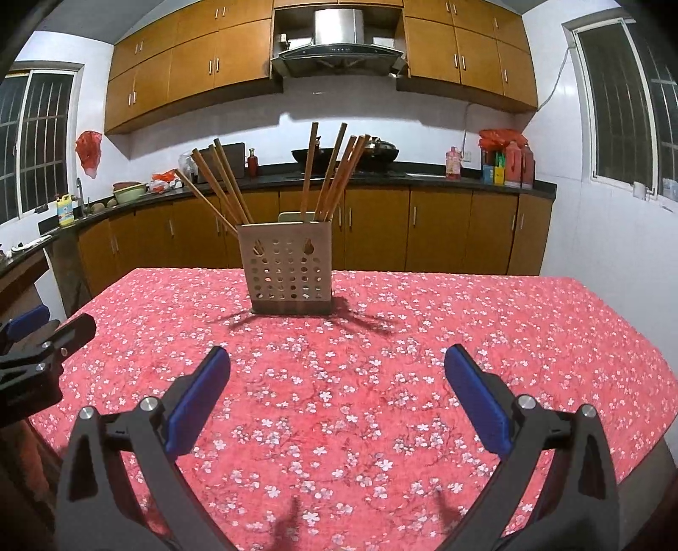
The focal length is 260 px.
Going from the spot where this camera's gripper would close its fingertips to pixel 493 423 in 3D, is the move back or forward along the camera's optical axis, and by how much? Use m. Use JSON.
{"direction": "back", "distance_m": 0.066}

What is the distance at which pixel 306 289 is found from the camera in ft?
1.23

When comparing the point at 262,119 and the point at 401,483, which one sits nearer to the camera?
the point at 401,483

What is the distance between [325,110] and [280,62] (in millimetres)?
543

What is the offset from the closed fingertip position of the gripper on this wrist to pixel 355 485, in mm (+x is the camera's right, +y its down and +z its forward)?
(13, 128, 27)

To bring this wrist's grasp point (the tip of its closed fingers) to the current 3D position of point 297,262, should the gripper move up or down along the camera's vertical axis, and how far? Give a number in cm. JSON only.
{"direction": "up", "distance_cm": 5.5}

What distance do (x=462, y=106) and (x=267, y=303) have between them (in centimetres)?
220.2

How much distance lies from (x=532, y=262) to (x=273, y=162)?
2.12m

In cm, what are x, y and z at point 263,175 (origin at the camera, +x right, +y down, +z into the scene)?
(-55.2, -74.6, 177.4)

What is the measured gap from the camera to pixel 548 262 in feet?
4.92

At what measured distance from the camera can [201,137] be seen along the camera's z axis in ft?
5.68

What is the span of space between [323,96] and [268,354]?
1.98 metres

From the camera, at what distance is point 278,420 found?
0.710ft

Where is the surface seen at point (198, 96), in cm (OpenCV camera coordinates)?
(-100.5, -129.9, 134.8)

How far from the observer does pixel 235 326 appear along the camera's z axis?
35.9cm

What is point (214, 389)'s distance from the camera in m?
0.09

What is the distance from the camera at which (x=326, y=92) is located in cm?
162.4

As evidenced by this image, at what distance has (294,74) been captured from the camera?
1497mm

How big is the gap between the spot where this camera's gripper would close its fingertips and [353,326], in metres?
0.23

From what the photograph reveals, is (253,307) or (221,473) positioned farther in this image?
(253,307)

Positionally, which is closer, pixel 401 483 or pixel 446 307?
pixel 401 483

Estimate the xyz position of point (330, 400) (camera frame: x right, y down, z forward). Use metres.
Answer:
(-0.008, 0.125, 0.241)

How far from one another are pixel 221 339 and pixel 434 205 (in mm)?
1414

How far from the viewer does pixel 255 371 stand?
277 mm

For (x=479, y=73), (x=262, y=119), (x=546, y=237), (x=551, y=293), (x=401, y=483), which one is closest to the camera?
(x=401, y=483)

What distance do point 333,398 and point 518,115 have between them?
8.331 feet

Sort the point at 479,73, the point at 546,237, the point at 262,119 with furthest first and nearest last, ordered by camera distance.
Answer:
the point at 262,119, the point at 546,237, the point at 479,73
